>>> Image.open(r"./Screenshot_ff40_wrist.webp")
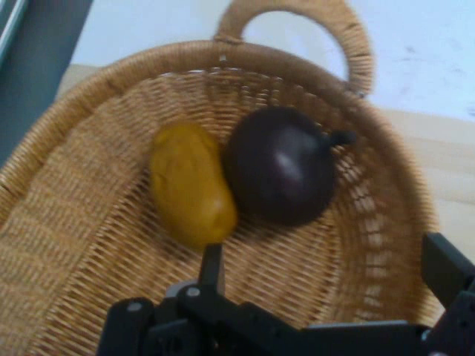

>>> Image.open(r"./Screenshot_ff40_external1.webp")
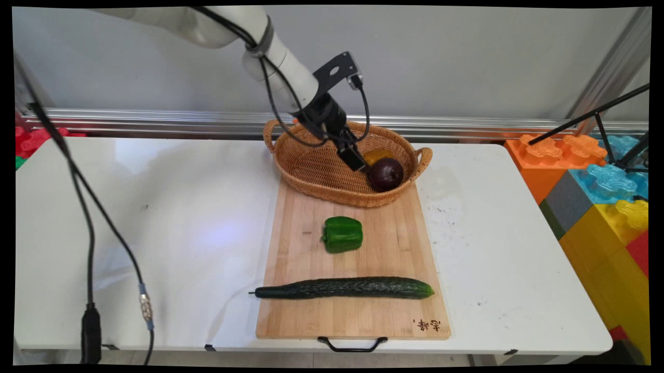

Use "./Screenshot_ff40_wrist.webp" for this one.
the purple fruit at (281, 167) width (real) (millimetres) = 75
